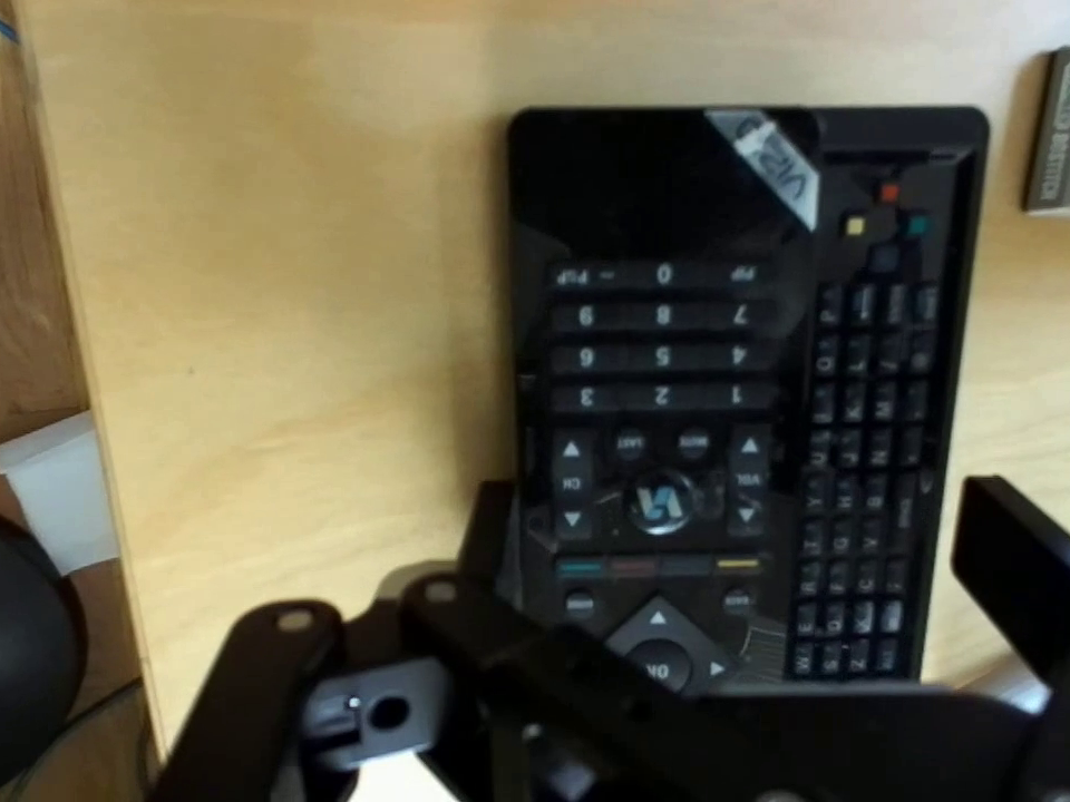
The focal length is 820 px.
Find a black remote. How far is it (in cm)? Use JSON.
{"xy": [743, 237], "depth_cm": 14.6}
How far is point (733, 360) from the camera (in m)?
0.151
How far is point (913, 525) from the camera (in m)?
0.166
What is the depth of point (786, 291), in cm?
14.9
